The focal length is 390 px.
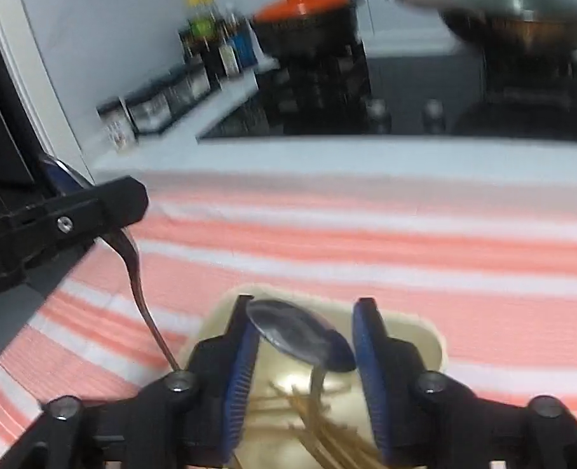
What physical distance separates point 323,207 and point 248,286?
0.14 m

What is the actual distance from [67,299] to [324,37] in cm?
62.9

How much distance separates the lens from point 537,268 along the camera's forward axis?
36.0 centimetres

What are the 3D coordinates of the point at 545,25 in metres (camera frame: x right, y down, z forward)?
(0.358, -0.285, 0.397)

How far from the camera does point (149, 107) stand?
0.76 meters

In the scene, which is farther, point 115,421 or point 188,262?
point 188,262

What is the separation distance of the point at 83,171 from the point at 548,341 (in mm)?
846

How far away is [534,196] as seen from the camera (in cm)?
39.2

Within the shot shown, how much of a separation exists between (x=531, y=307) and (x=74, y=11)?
3.076 ft

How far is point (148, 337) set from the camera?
0.43 metres

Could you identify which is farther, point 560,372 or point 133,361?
point 133,361

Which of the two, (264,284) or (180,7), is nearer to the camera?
(264,284)

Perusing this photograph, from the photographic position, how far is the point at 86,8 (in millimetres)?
664

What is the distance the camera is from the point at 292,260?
0.47m

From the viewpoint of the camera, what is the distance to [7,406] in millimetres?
380

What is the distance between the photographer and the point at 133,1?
2.528 ft

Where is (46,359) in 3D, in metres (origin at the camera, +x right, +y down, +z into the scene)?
(-0.326, 0.174, 0.436)

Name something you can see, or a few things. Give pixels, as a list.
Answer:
- smaller spoon (298, 335)
